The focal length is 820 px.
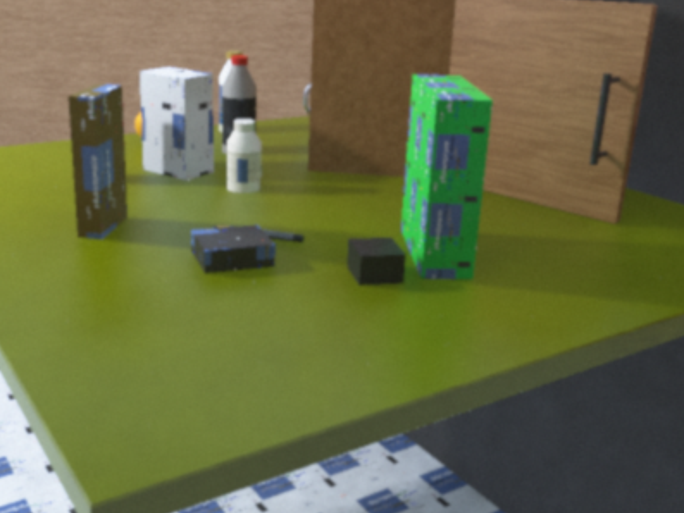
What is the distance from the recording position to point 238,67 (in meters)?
1.38

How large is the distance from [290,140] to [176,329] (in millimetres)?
818

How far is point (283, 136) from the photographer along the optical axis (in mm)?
1562

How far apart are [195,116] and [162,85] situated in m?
0.07

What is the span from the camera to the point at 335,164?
1328mm

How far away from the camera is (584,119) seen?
1.13m

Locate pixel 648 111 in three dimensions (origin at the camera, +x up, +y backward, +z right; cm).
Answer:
(25.1, -144.2, 52.4)

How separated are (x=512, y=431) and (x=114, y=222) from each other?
114.9cm

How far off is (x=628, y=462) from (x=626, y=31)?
89.1 cm

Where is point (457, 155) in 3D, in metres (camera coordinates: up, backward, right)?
(0.107, -0.877, 0.122)

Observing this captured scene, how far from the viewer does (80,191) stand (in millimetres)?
973

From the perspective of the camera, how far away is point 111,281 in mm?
874

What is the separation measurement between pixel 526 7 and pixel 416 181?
35.3 cm

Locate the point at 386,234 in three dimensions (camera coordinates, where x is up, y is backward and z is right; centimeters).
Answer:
(2.8, -105.9, 5.7)

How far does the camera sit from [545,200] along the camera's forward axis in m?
1.20

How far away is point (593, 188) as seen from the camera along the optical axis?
1145mm

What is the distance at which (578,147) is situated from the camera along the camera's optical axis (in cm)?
114.5
